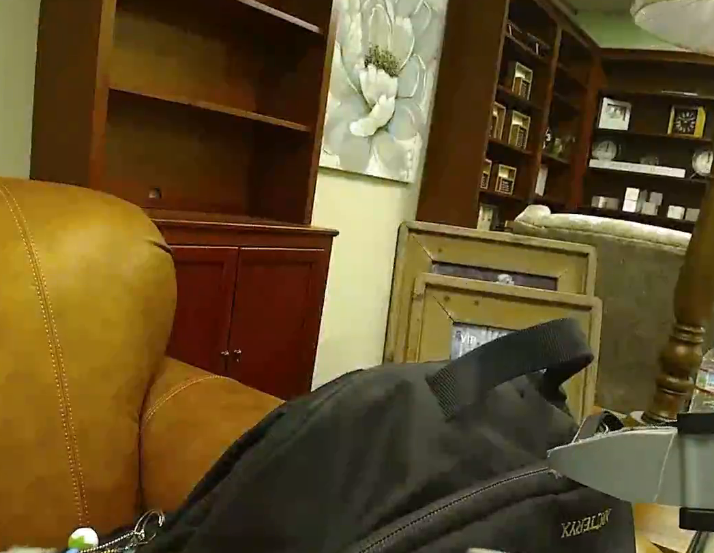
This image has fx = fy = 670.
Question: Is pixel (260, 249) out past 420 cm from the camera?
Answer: no

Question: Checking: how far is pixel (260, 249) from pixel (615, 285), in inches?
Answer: 42.3 in

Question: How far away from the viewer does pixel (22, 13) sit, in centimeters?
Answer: 169.5 cm

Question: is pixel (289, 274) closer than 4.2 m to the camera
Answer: yes

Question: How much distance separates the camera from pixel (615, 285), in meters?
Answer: 2.085 m

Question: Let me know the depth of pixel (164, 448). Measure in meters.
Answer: 0.806 m

